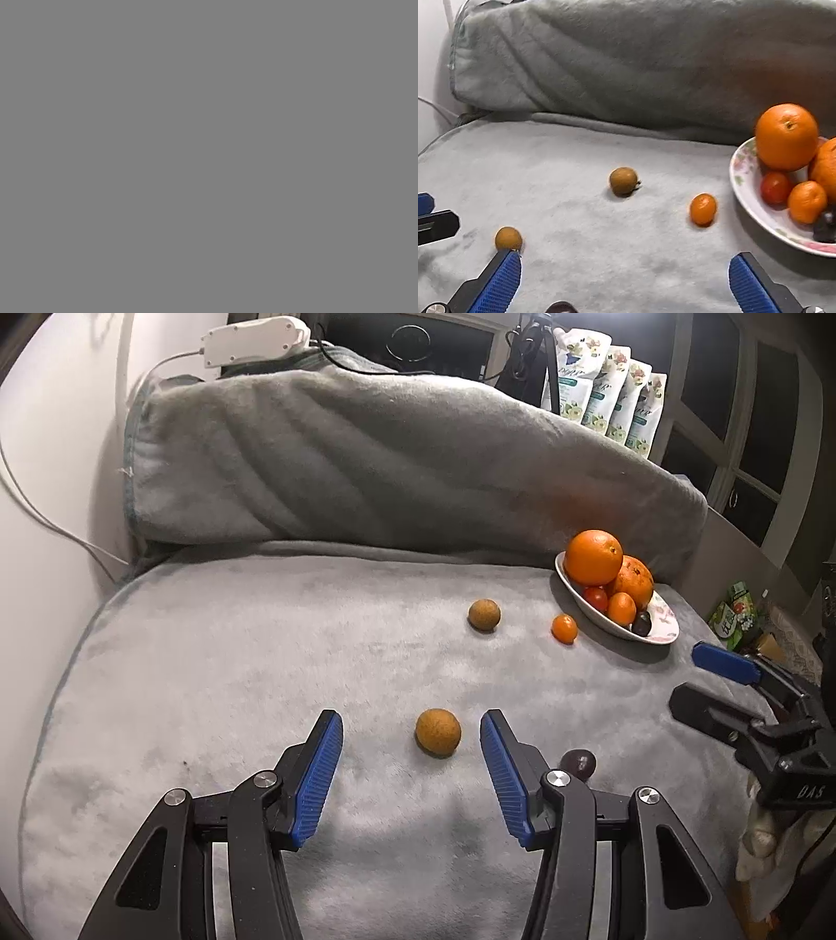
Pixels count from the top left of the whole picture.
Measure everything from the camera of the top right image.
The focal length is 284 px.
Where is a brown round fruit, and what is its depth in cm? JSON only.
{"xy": [623, 181], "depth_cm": 27.0}
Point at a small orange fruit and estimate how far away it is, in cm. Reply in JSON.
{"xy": [703, 209], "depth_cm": 23.3}
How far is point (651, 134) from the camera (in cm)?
36.6
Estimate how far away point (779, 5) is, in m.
0.215
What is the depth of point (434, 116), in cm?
43.1
